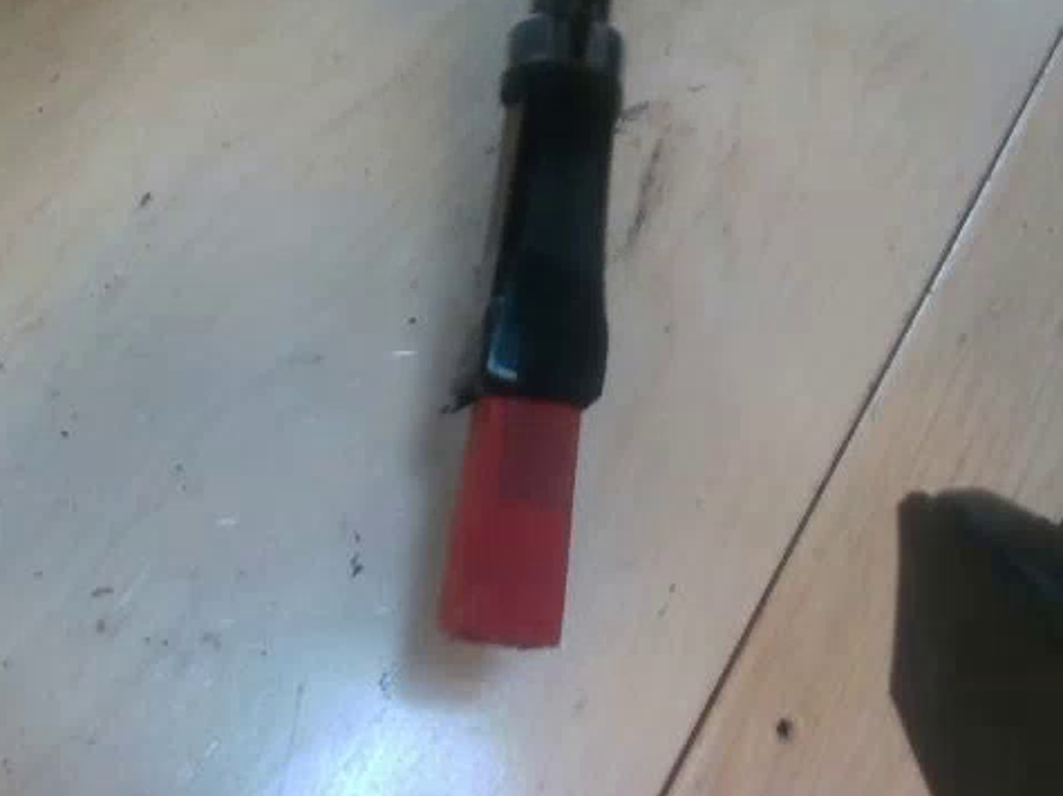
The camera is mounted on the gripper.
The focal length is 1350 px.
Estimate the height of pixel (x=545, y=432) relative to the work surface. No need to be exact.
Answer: 6 centimeters.
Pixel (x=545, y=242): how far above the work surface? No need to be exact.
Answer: 7 centimeters.
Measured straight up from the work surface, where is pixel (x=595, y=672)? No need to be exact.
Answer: 0 centimeters.
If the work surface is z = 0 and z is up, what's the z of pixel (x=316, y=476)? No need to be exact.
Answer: 0 centimeters.
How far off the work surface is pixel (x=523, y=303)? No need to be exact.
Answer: 7 centimeters.
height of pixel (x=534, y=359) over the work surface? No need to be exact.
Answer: 6 centimeters.
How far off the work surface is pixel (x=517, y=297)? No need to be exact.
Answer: 7 centimeters.
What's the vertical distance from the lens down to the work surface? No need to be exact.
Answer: 31 centimeters.
